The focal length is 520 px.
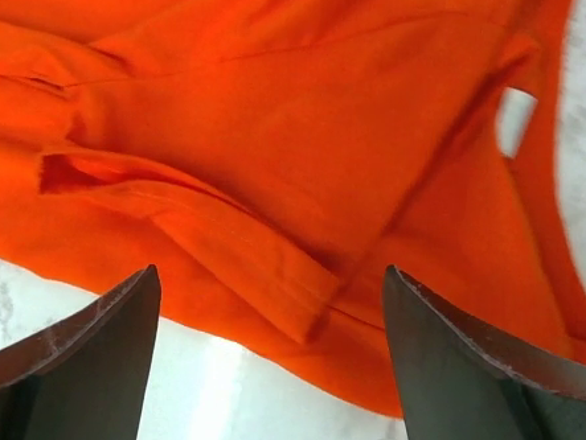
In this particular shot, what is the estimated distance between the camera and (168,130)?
26.3cm

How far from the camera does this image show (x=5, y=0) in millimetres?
298

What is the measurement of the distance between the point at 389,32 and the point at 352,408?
174 mm

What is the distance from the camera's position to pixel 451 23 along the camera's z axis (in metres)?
0.219

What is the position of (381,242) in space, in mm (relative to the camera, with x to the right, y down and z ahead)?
(39, 10, 233)

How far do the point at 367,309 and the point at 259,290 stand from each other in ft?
0.160

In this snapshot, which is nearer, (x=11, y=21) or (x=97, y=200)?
(x=97, y=200)

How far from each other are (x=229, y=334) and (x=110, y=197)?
0.302 feet

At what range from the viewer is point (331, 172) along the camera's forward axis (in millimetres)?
240

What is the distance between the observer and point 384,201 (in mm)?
232

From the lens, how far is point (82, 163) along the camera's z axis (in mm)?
235

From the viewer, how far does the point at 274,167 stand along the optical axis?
248 millimetres

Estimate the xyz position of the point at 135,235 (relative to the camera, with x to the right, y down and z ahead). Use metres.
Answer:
(-0.081, 0.008, 0.265)

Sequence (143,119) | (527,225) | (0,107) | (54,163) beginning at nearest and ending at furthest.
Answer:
(527,225), (54,163), (143,119), (0,107)

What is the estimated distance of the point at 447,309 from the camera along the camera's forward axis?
4.38 inches

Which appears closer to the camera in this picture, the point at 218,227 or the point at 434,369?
the point at 434,369

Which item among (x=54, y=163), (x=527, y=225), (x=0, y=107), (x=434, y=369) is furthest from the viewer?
(x=0, y=107)

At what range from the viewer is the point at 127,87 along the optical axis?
270mm

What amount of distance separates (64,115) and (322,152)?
0.147 m

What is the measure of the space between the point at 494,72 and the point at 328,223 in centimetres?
9.5

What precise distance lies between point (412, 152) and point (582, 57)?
86 millimetres

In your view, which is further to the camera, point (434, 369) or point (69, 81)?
point (69, 81)

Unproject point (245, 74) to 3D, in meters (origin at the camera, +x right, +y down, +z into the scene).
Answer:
(-0.024, -0.072, 0.256)
